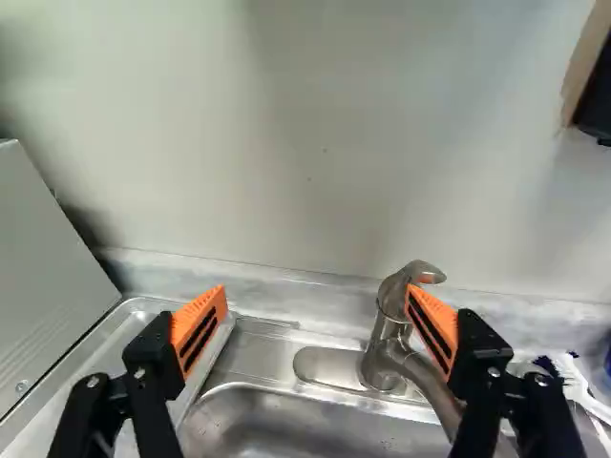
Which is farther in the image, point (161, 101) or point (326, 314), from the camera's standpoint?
point (326, 314)

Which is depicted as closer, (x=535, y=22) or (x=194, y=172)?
(x=535, y=22)

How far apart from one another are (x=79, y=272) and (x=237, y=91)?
0.373 metres

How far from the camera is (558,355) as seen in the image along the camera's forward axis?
0.314 meters

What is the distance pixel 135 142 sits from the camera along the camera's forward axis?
1.046 feet

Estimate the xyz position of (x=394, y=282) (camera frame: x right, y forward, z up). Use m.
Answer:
(0.084, 0.237, -0.046)

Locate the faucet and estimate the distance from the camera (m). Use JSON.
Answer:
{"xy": [387, 354], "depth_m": 0.260}

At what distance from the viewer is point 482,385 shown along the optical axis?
96 millimetres

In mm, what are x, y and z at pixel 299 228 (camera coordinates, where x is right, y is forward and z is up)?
(-23, 353, 15)

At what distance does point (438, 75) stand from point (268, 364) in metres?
0.433

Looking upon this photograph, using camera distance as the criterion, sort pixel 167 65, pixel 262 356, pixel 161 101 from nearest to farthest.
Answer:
pixel 167 65 < pixel 161 101 < pixel 262 356

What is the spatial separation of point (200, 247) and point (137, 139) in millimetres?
188

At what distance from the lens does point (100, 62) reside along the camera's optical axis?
265 mm

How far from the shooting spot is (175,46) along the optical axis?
0.801ft

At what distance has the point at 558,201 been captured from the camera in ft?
0.866

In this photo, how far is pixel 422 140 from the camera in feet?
0.838

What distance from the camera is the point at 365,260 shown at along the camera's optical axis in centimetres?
36.5

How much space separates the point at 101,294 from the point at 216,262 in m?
0.201
